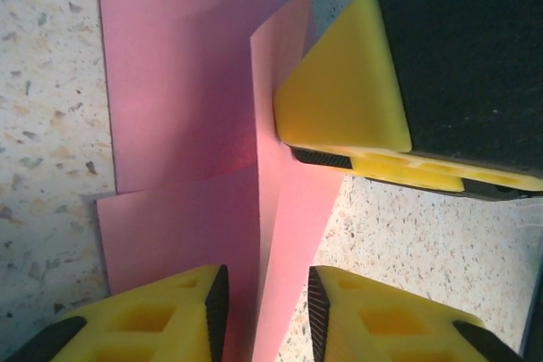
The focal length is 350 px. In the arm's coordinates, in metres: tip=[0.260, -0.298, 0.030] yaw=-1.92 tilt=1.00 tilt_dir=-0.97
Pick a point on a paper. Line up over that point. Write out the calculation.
Paper: pixel (224, 195)
Spot straight below the gripper: (227, 278)
Offset right in the picture ≈ -0.002 m
Offset up in the picture ≈ 0.025 m
Picture right, in the arm's axes = (cos(yaw), sin(yaw)) = (cos(-1.92), sin(-1.92)) = (-0.342, -0.940)
Picture up, in the arm's axes = (-sin(yaw), cos(yaw)) = (0.940, -0.342)
Move = offset right × picture right + offset up × picture up = -0.002 × (-0.342, -0.940) + 0.025 × (0.940, -0.342) = (0.024, -0.007) m
New position = tip + move = (0.260, -0.298) + (0.024, -0.007) = (0.284, -0.305) m
Distance to move = √(0.024² + (-0.007)²) = 0.025 m
Lined up before moving (within 0.02 m)? 0.025 ≥ 0.02, so no
